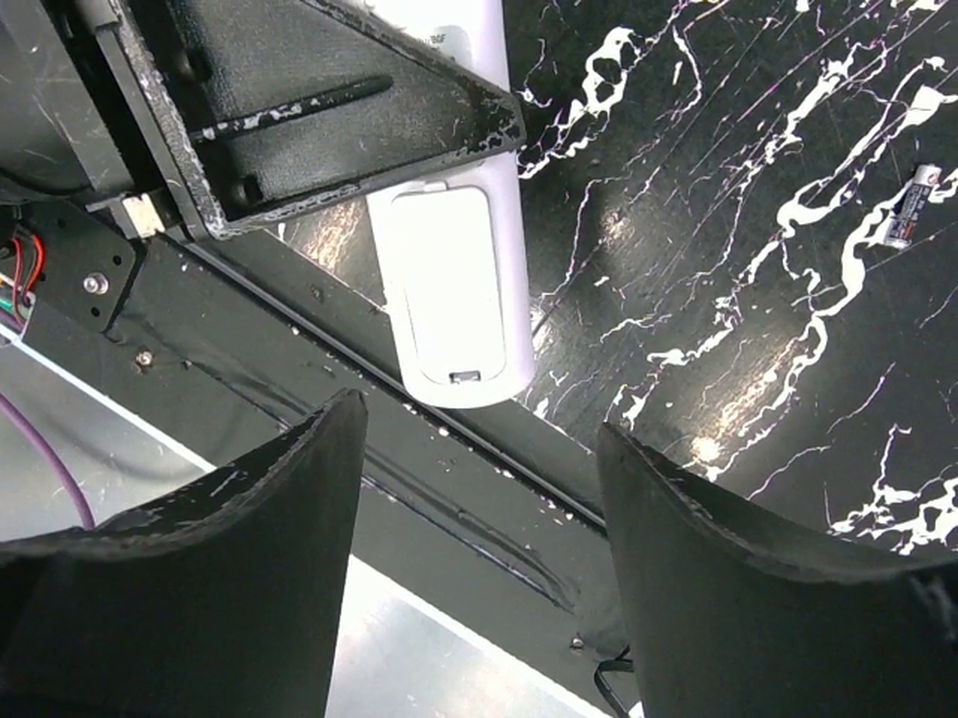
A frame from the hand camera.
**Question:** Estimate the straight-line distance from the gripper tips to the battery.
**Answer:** About 11.6 inches.

